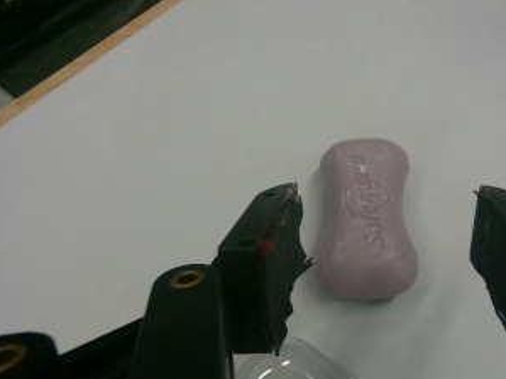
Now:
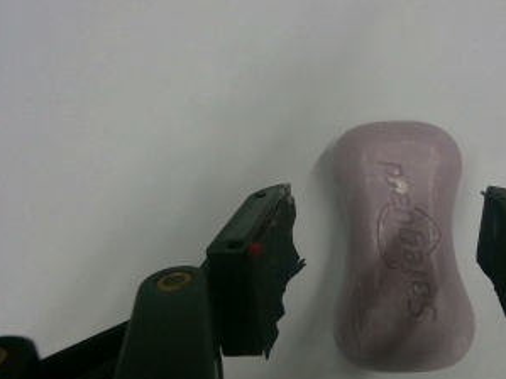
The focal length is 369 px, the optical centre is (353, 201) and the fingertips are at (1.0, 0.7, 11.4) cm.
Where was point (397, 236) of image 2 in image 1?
[358, 197]
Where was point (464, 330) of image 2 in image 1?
[407, 258]
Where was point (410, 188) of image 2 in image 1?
[368, 169]
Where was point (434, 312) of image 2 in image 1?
[382, 241]
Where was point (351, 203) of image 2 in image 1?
[331, 183]
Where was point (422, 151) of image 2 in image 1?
[377, 148]
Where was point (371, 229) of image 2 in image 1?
[342, 194]
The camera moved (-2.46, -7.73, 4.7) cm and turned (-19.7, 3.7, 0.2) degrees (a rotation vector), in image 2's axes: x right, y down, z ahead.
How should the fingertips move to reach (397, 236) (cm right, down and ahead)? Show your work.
In image 1: (358, 197)
Lens distortion: small
Corrected for the turn = (358, 197) rotated by (19.7, -3.7, -0.2) degrees = (333, 64)
Disparity in y = 64 - 236 = -172 px
Pixels from centre = 64 - 201 = -137 px
Depth = (focal length × move down - pixels from centre × move ahead) / disparity = (369 × (-7.73) - (-137) × 4.7) / (-172) = (-2852.37 - (-643.9)) / (-172) = -2208.47 / (-172) = 12.8 cm
Right of the camera = (x - centre x) × depth / focal length = (397 - 353) × 12.8 / 369 = 1.5 cm
Down from the camera = (y - centre y) × depth / focal length = (236 - 201) × 12.8 / 369 = 1.2 cm
Offset = (right, down, depth) - fingertips = (1.5, 1.2, 12.8) - (1.0, 0.7, 11.4) = (0.5, 0.5, 1.4) cm
Is that point where the fingertips would close? maybe
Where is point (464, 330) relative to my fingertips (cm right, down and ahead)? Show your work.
In image 1: (407, 258)
Lens distortion: small
Corrected for the turn = (407, 258) rotated by (19.7, -3.7, -0.2) degrees = (383, 130)
Disparity in y = 130 - 330 = -200 px
Pixels from centre = 130 - 201 = -71 px
Depth = (focal length × move down - pixels from centre × move ahead) / disparity = (369 × (-7.73) - (-71) × 4.7) / (-200) = (-2852.37 - (-333.7)) / (-200) = -2518.67 / (-200) = 12.6 cm
Right of the camera = (x - centre x) × depth / focal length = (464 - 353) × 12.6 / 369 = 3.8 cm
Down from the camera = (y - centre y) × depth / focal length = (330 - 201) × 12.6 / 369 = 4.4 cm
Offset = (right, down, depth) - fingertips = (3.8, 4.4, 12.6) - (1.0, 0.7, 11.4) = (2.8, 3.7, 1.2) cm
Is that point where the fingertips would close? no
